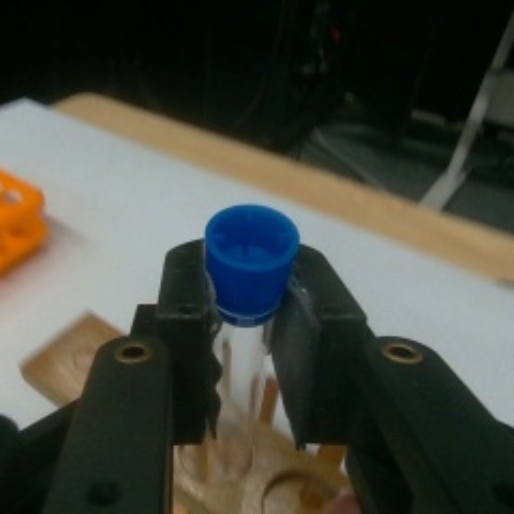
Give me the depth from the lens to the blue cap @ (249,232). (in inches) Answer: 3.4
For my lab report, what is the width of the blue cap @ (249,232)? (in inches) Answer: 0.6
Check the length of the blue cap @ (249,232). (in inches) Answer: 0.9
